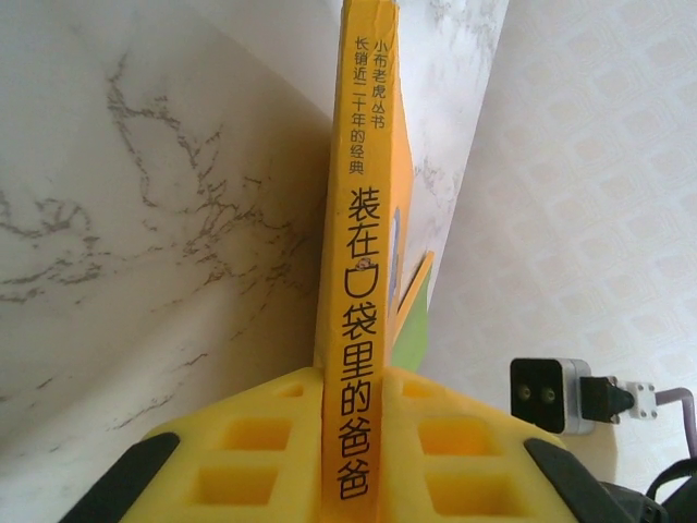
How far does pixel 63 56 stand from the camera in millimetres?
62

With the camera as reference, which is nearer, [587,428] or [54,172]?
[54,172]

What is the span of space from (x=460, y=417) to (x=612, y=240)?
45.8 cm

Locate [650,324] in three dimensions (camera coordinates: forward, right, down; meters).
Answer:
(0.444, 0.323, 0.067)

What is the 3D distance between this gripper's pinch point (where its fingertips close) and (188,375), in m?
0.046

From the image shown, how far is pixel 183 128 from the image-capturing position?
0.286 feet

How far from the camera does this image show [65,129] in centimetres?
6.5

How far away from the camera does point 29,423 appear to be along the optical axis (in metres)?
0.074

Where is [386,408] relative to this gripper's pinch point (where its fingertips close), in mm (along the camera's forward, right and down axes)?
(-22, 6, -4)

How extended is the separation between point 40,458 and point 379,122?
9.0 cm

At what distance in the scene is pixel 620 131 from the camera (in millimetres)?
423

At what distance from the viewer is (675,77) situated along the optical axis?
15.72 inches

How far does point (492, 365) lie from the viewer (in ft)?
1.697

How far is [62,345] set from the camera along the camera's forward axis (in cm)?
7.5

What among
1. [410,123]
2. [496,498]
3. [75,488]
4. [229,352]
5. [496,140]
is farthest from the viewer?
[496,140]

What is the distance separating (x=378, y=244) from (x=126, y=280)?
0.051 metres

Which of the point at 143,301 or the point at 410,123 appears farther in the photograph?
the point at 410,123

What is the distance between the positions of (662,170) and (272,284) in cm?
44.7

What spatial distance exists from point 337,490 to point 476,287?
455mm

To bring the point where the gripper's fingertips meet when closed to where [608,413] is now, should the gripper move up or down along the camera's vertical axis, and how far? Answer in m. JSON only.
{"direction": "down", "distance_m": 0.053}

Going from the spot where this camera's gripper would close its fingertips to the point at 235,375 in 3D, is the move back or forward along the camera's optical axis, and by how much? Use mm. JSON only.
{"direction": "forward", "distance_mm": 39}

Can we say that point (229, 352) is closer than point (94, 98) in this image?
No

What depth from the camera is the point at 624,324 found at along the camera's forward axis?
454 millimetres

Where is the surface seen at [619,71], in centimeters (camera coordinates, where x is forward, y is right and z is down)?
(41.5, 27.0, -18.7)

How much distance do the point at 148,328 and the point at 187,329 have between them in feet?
0.044

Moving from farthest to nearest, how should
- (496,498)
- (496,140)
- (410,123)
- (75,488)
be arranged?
(496,140) → (410,123) → (75,488) → (496,498)

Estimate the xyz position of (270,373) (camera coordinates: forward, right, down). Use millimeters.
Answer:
(158, -28, 42)
